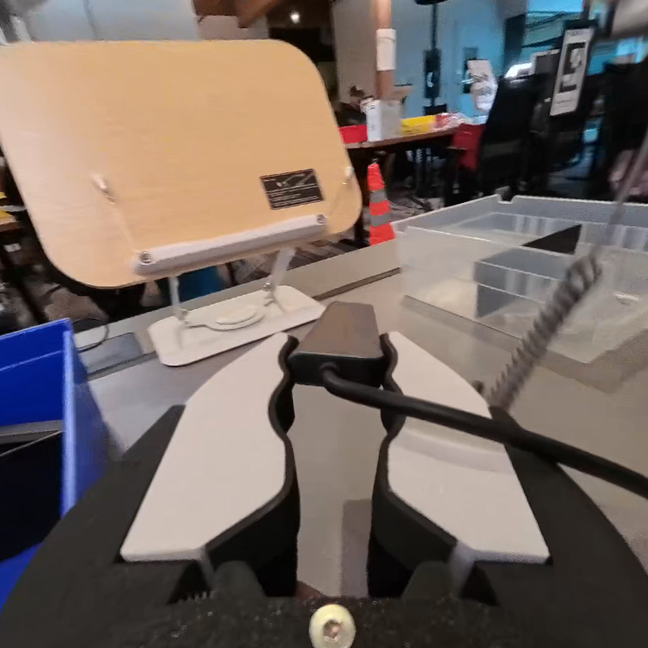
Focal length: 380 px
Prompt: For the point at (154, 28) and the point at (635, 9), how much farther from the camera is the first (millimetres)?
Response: Depth difference is 5420mm.

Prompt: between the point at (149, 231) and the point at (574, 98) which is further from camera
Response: The point at (574, 98), by depth.

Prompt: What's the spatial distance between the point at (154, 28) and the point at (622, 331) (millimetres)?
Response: Approximately 6945mm.

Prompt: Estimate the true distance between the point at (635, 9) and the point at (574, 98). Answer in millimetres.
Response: Best guess: 1904mm.

